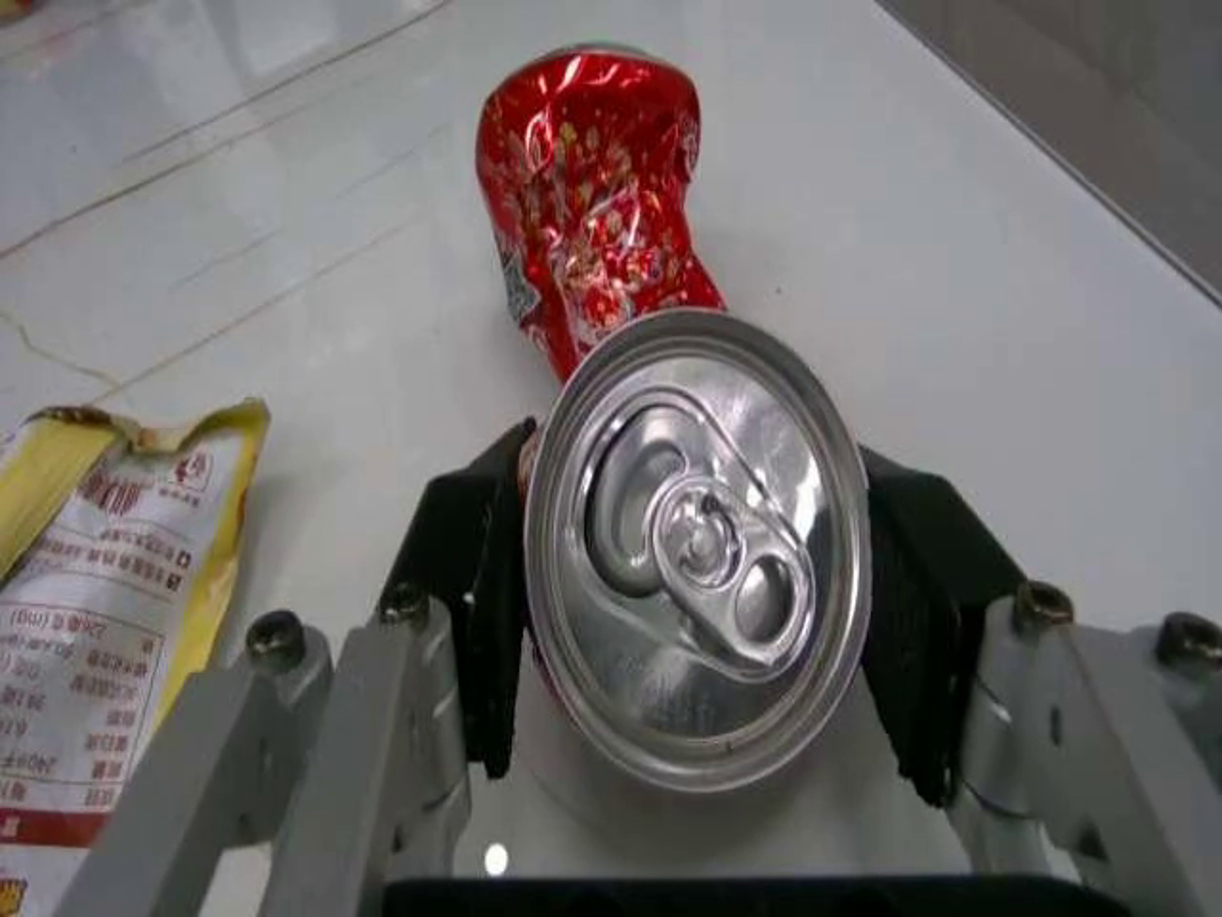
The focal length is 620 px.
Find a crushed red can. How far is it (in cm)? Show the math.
Location: (587, 142)
Endpoints: (494, 230), (688, 185)
Apparent span = √((688 - 494)² + (230 - 185)²) = 199 px
Real span ≈ 4.6 cm
Depth = focal length · real span / apparent span = 620 · 4.6 / 199 = 14.3 cm
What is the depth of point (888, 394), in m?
0.137
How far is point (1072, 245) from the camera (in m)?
0.149
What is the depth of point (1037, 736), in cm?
7.5
